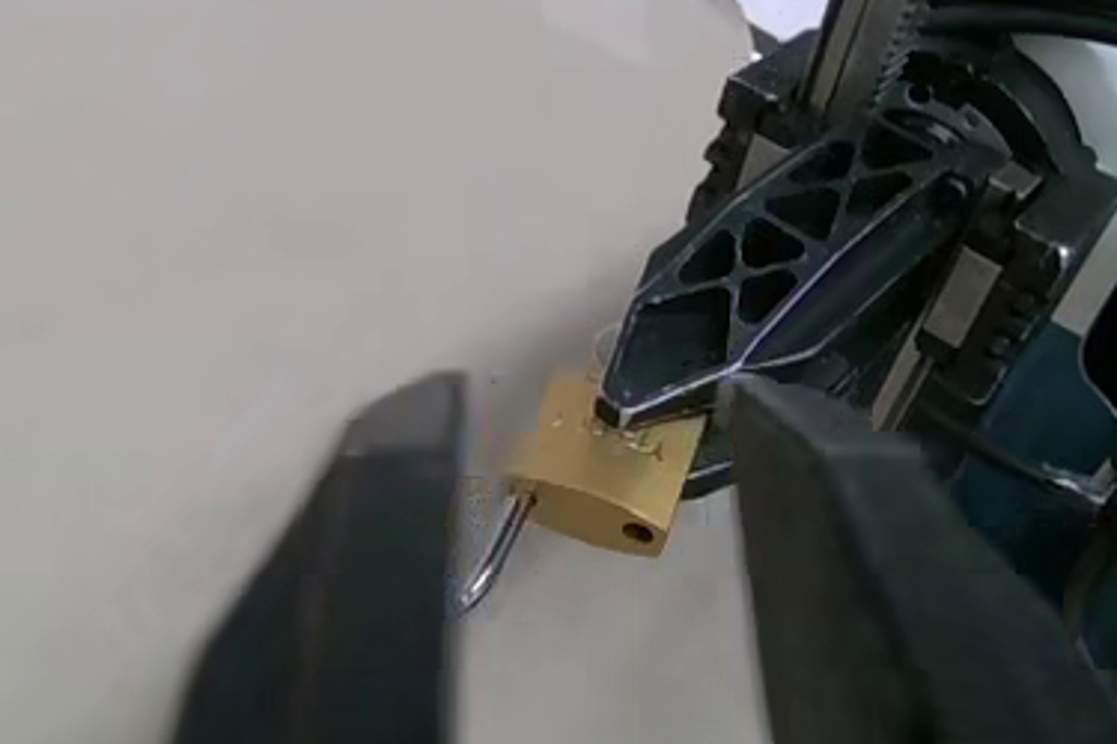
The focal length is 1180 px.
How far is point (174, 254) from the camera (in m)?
0.332
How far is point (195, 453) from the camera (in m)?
0.283
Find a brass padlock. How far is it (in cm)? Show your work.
Position in the image: (600, 483)
Edges: (528, 437), (679, 493)
Size in the image = √((679 − 528)² + (493 − 437)²) = 161 px
True size ≈ 2.1 cm
Depth = focal length × true size / size in the image = 1180 × 2.1 / 161 = 15.4 cm
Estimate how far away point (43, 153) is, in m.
0.342
